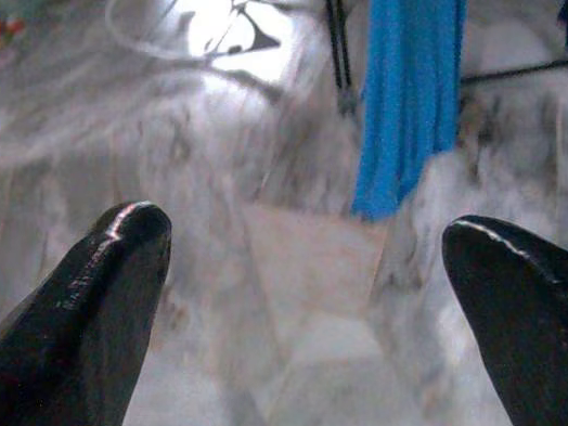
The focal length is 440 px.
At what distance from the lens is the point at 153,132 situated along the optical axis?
114.7cm

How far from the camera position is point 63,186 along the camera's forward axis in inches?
42.67

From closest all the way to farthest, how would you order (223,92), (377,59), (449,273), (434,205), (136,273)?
1. (136,273)
2. (449,273)
3. (377,59)
4. (434,205)
5. (223,92)

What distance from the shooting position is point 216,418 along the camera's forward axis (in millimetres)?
707

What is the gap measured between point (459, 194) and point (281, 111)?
48.3cm

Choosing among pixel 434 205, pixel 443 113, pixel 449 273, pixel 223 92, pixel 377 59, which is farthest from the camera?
pixel 223 92

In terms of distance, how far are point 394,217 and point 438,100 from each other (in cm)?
31.7

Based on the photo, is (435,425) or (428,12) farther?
(435,425)

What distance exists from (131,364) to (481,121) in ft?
3.38

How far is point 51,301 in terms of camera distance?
61 mm

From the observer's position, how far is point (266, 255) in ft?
2.85

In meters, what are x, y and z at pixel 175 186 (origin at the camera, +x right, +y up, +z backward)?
(-0.254, 0.060, -1.016)

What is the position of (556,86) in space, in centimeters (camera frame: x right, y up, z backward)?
(62.6, 29.1, -99.6)

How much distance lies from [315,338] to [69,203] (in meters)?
0.68

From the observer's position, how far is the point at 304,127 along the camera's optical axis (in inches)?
41.57

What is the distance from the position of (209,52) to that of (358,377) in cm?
102.6

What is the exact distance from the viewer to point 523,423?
75mm

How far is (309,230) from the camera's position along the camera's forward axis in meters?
0.88

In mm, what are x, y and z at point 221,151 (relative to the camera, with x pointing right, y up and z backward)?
(-152, 149, -1057)

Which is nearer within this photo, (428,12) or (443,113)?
(428,12)

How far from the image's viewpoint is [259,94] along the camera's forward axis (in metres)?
1.16

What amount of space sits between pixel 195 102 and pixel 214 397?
778 millimetres

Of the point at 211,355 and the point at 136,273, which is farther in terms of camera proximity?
the point at 211,355
